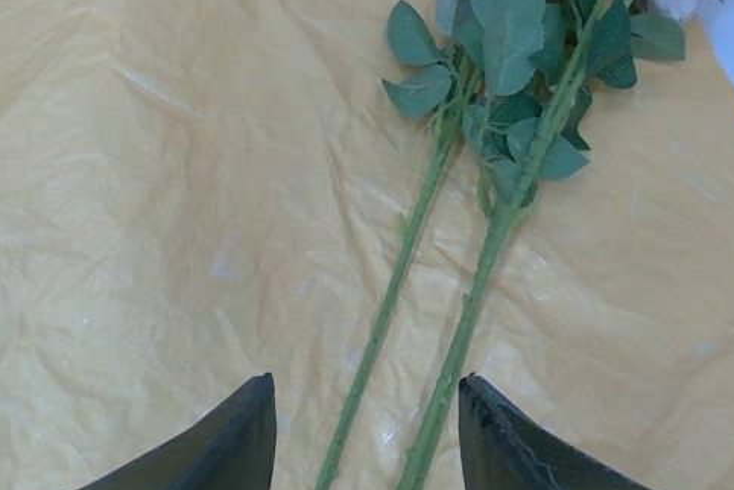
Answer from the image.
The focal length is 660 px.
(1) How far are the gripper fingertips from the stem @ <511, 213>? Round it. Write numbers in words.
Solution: Eighteen centimetres
